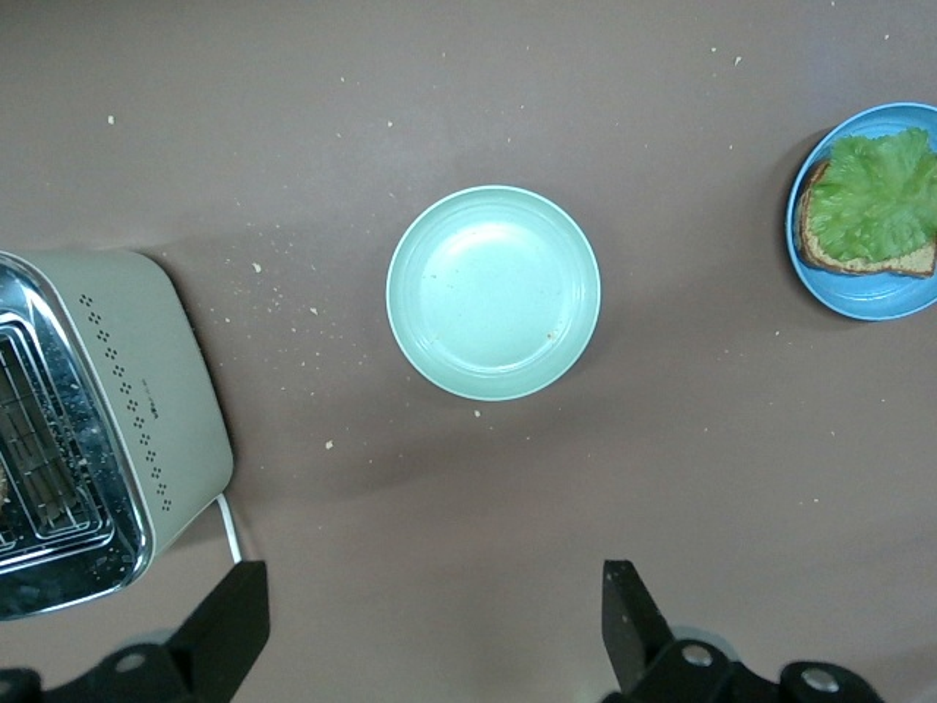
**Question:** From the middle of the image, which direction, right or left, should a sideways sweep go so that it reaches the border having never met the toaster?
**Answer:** right

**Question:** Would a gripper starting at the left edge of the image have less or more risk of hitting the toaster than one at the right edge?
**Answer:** more

